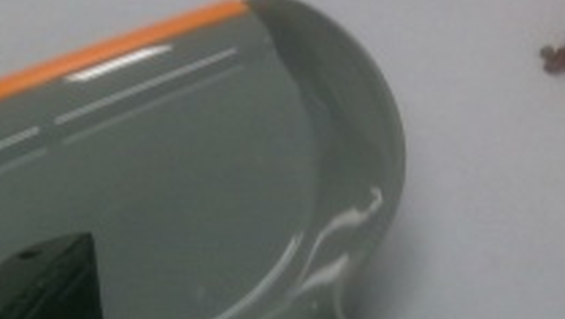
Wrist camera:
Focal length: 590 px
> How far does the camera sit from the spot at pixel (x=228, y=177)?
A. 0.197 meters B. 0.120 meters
A. 0.197 meters
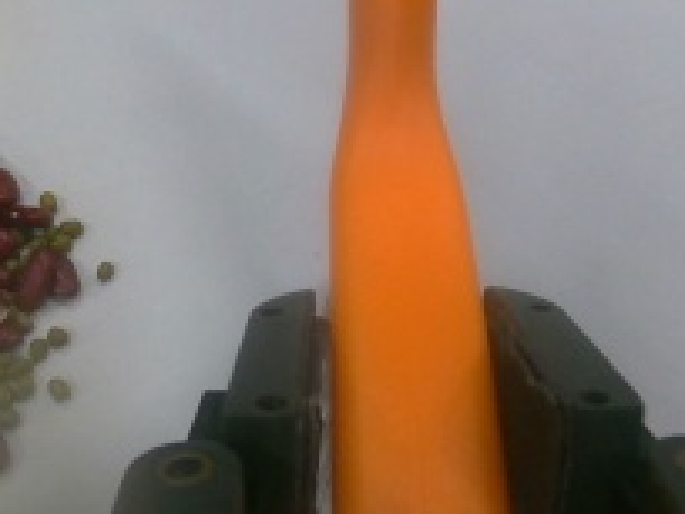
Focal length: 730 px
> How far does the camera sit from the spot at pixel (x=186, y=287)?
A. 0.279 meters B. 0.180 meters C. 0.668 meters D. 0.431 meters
B. 0.180 meters
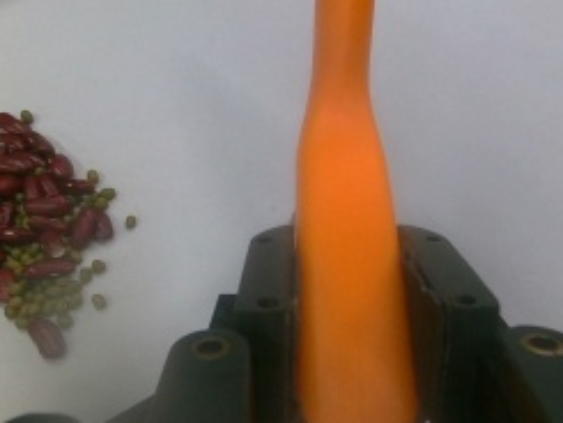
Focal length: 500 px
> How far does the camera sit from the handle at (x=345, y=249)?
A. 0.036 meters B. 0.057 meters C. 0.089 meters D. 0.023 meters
C. 0.089 meters
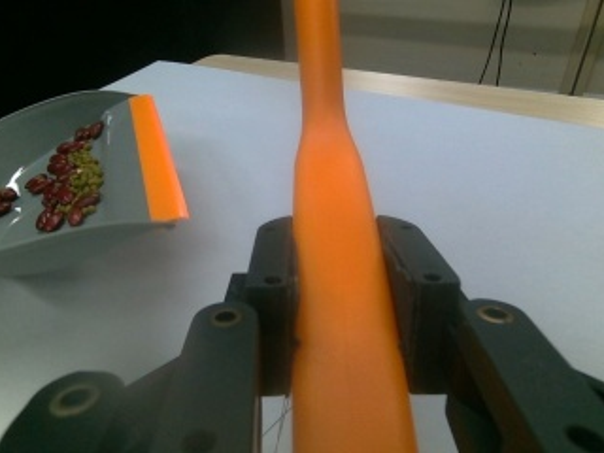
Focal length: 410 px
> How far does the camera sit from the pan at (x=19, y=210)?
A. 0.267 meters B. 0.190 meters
A. 0.267 meters
